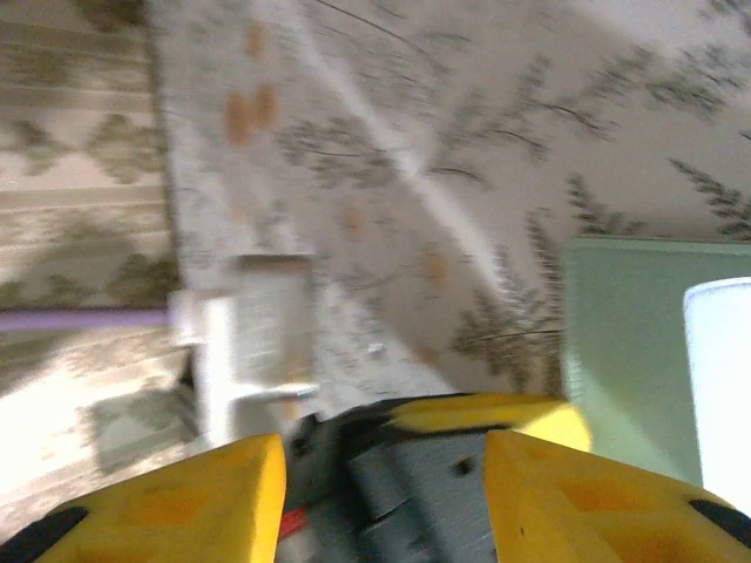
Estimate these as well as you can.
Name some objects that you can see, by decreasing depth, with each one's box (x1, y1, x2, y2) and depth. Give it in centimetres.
green square box: [563, 237, 751, 486], 14.7 cm
clear plastic container: [196, 256, 319, 447], 13.0 cm
white cup: [684, 277, 751, 514], 12.5 cm

